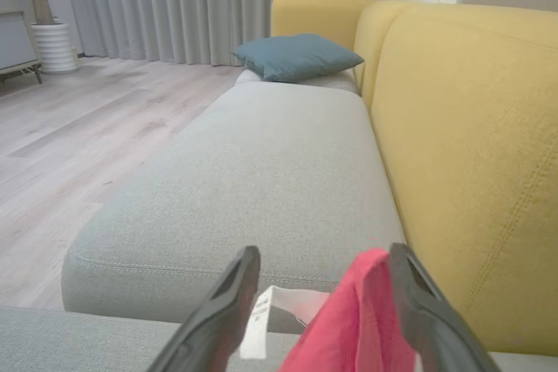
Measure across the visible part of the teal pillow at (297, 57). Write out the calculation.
Actual size ~ 49.3 cm
Endpoints: (244, 63), (353, 52)
Apparent size = sqrt((353 - 244)**2 + (63 - 52)**2) = 110 px
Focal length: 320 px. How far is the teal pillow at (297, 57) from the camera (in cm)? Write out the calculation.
Depth = focal length * actual size / apparent size = 320 * 49.3 / 110 = 143.4 cm
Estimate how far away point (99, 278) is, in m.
0.460
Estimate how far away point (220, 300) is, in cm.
8.7
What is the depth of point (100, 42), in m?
3.141
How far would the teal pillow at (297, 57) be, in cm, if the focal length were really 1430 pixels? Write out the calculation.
Depth = focal length * actual size / apparent size = 1430 * 49.3 / 110 = 640.9 cm
